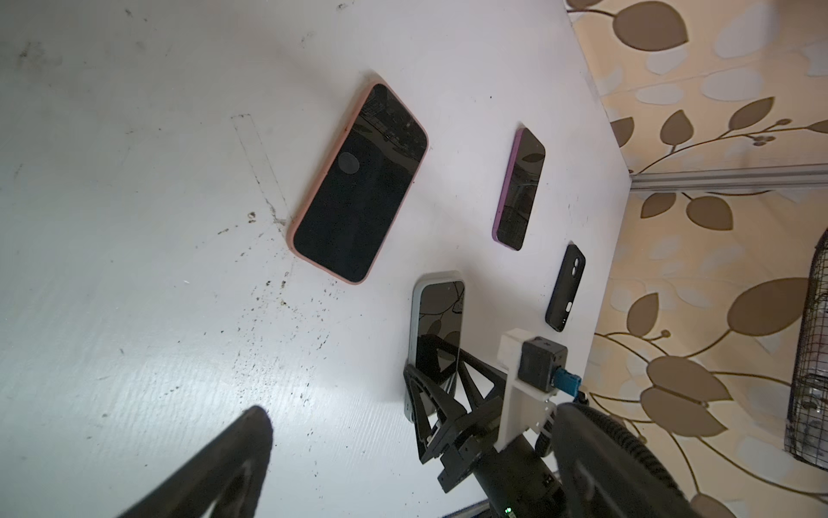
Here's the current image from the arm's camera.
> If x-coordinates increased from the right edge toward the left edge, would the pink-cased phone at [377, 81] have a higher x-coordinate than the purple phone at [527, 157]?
yes
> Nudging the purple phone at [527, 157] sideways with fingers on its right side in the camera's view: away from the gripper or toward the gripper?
toward the gripper
